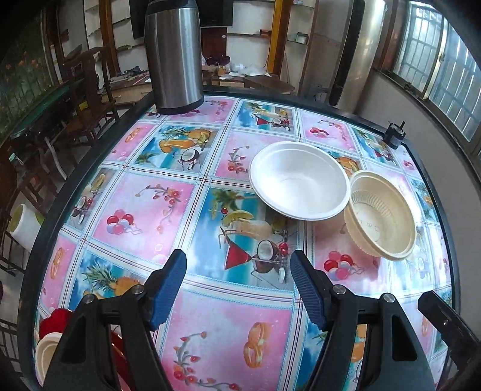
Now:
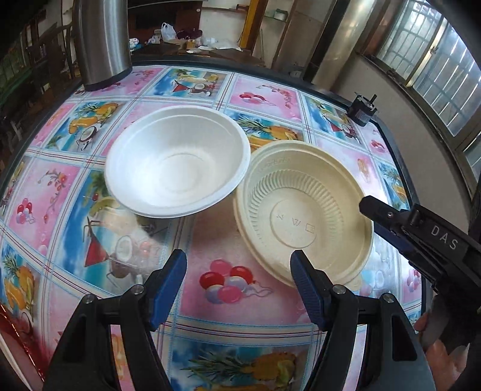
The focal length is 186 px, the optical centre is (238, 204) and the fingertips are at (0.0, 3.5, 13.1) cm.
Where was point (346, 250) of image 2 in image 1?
[399, 244]
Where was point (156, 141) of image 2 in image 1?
[275, 168]
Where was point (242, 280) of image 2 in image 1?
[347, 263]
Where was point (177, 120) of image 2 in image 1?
[288, 152]
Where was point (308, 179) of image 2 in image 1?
[373, 197]
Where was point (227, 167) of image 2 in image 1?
[333, 190]
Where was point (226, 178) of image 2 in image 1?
[338, 198]
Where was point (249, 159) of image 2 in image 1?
[349, 185]
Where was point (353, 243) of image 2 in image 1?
[403, 240]
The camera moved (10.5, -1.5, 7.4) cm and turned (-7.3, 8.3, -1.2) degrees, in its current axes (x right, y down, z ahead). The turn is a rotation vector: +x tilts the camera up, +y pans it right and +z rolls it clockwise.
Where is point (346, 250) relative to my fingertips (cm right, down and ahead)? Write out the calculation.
Same point in image 1: (399, 244)
Lens distortion: too large to triangulate
Depth ≈ 15.9 cm
Right of the camera ≈ 10.8 cm
Down from the camera ≈ 4.6 cm
Offset = (right, down, depth) - fingertips = (10.8, 4.6, 15.9) - (0.0, 3.5, 13.1) = (10.8, 1.1, 2.8) cm
Between the fingers? no
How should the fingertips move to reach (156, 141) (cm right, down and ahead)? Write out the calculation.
Same point in image 1: (275, 168)
Lens distortion: too large to triangulate
Depth ≈ 17.8 cm
Right of the camera ≈ -8.8 cm
Down from the camera ≈ -6.7 cm
Offset = (right, down, depth) - fingertips = (-8.8, -6.7, 17.8) - (0.0, 3.5, 13.1) = (-8.8, -10.2, 4.7) cm
Between the fingers? no
